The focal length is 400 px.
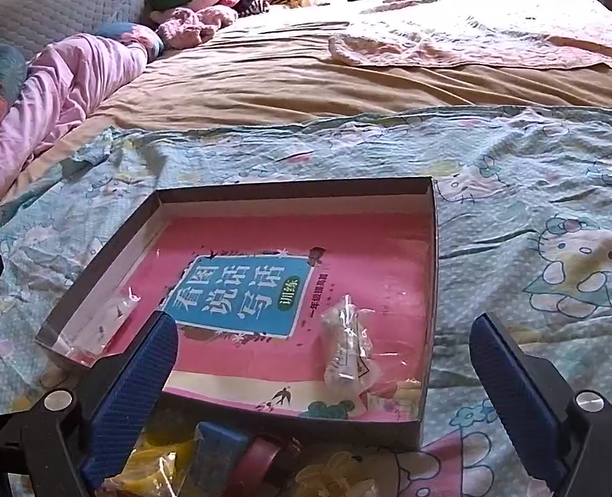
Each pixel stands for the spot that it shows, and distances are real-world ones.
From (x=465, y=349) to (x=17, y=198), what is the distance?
739 millimetres

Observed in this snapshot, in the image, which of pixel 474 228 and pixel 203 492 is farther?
pixel 474 228

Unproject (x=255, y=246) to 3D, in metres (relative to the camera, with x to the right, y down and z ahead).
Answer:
(-0.047, -0.002, 0.375)

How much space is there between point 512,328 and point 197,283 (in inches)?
10.20

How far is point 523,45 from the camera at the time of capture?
67.0cm

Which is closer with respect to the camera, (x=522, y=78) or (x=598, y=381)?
(x=598, y=381)

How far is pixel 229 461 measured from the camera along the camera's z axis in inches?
7.51

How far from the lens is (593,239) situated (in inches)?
10.42

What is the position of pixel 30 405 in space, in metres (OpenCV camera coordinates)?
(-0.234, 0.140, 0.264)

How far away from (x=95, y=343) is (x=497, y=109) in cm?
53.9

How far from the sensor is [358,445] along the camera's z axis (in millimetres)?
213

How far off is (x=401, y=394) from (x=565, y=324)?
0.121m

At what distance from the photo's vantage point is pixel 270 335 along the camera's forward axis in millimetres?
291

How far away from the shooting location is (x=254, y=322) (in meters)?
0.303

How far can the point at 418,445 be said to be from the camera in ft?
0.658

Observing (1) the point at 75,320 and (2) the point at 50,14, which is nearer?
(1) the point at 75,320

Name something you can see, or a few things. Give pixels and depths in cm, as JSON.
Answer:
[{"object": "dark red strap", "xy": [245, 486], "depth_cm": 16.9}, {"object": "cream flower-shaped clip", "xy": [337, 493], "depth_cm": 18.0}]

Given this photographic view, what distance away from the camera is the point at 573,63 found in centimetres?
55.0
